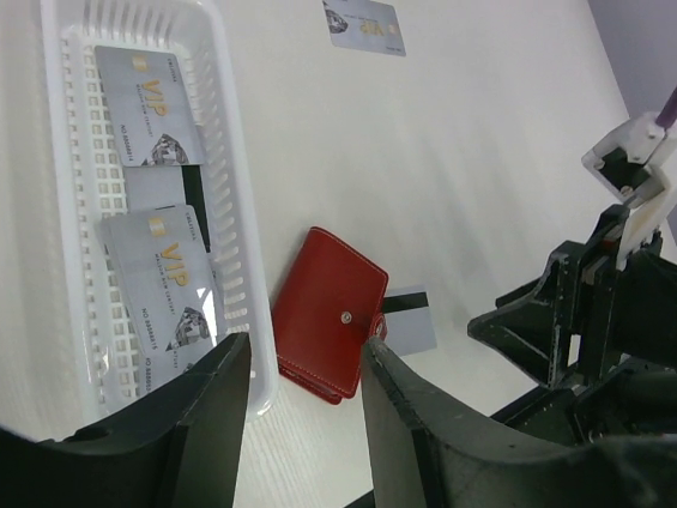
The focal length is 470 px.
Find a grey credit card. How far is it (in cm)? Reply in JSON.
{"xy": [153, 125], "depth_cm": 29.9}
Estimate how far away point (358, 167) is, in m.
0.39
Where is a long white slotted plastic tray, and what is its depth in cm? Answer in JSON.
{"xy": [186, 29], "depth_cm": 31.3}
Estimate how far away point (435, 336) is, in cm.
39.1
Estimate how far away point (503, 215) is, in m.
0.47
